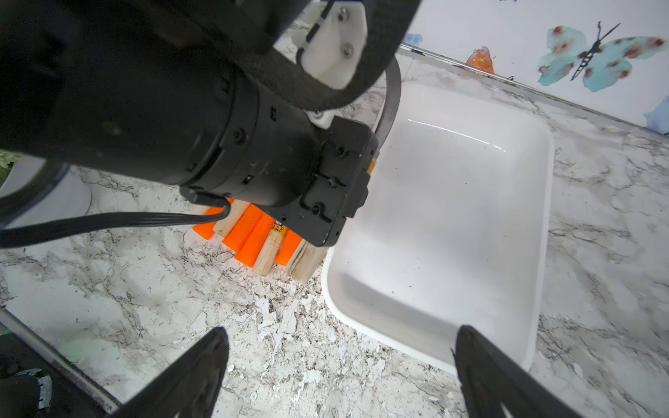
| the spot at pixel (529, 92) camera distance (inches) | 18 |
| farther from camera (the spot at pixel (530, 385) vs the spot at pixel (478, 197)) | spot at pixel (478, 197) |
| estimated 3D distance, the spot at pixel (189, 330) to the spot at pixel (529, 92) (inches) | 28 |
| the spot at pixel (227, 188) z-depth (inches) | 4 |
